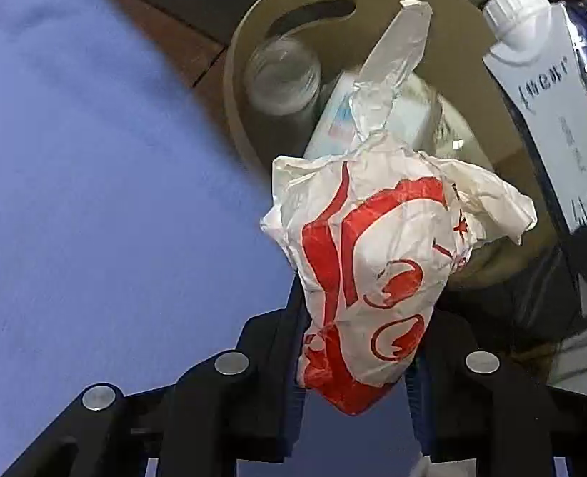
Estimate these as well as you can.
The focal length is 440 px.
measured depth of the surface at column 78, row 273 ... 14.2 cm
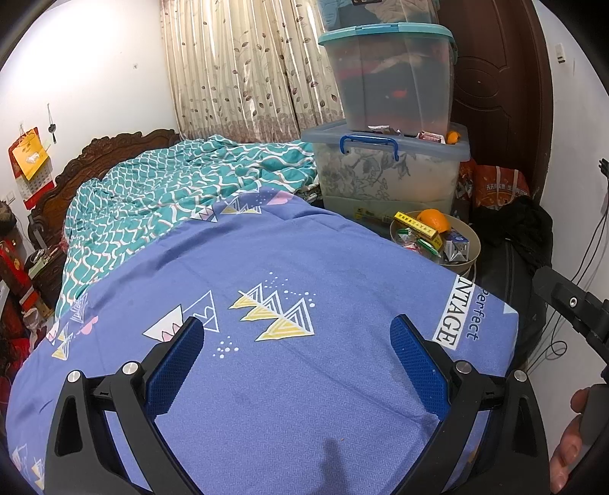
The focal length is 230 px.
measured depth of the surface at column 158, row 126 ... 179.7 cm
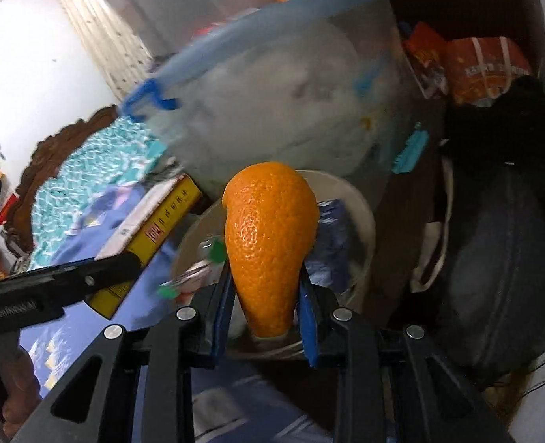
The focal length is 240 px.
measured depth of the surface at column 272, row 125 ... 24.7 cm
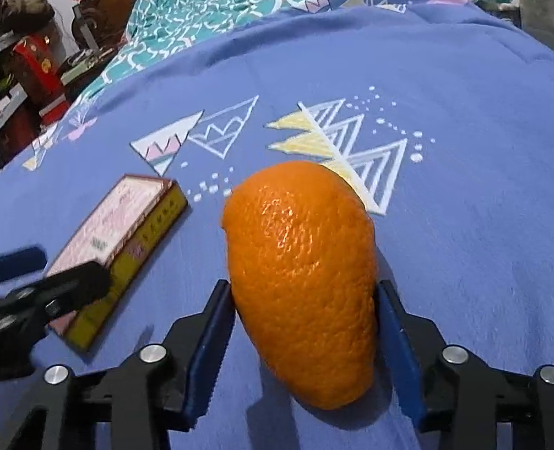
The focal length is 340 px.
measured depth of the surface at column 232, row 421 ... 12.2 cm
